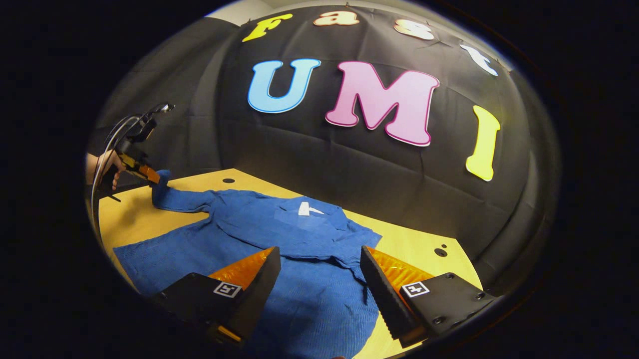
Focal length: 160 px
> For this image, determine the depth of the blue collared garment near (279, 234). Write numbers in words.
thirty-three centimetres
> For this image, determine the depth of point (240, 142). Write numbers in words.
sixty-six centimetres
> For this image, determine the depth of point (432, 100). Write numbers in words.
thirty-five centimetres
